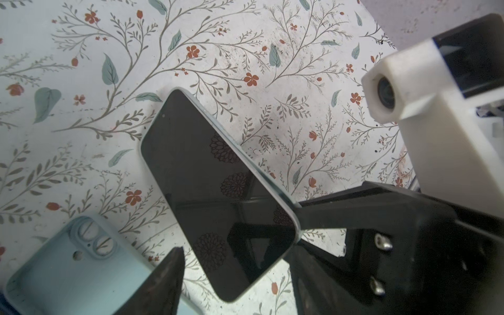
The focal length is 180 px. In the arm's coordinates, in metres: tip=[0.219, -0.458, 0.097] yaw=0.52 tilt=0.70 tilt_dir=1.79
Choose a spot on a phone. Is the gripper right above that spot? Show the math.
Phone: pixel (231, 208)
Going straight down, the gripper lands at: (225, 244)
Gap right in the picture ≈ 0.004 m
Gap up in the picture ≈ 0.023 m
Picture right, in the arm's axes = (cos(yaw), sin(yaw)) = (cos(0.52), sin(0.52)) = (0.868, 0.497)
Picture up, in the arm's axes = (-sin(yaw), cos(yaw)) = (-0.497, 0.868)
Move = gap right * picture right + gap up * picture up = 0.004 * (0.868, 0.497) + 0.023 * (-0.497, 0.868) = (-0.008, 0.022) m
New position = tip + move = (0.219, -0.458) + (-0.008, 0.022) = (0.211, -0.436) m
Distance to move = sqrt((-0.008)^2 + 0.022^2) = 0.023 m
Lined up (within 0.02 m)? 0.023 >= 0.02, so no
